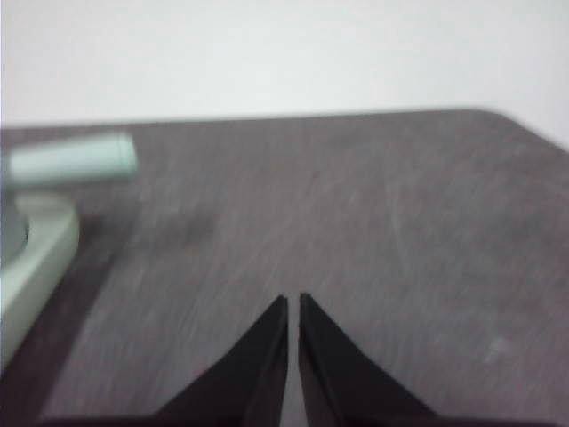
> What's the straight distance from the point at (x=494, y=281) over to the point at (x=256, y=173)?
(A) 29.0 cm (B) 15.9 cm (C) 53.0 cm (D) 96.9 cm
A
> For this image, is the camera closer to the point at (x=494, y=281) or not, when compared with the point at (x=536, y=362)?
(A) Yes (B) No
B
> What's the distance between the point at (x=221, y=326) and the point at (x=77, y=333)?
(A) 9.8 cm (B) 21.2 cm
A
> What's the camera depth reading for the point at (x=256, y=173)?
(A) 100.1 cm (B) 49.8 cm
B
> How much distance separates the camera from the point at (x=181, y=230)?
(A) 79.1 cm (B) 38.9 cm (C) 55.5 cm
B
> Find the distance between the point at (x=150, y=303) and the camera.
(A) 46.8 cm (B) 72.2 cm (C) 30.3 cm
C
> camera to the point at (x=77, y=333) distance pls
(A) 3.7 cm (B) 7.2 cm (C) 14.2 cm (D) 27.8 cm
D
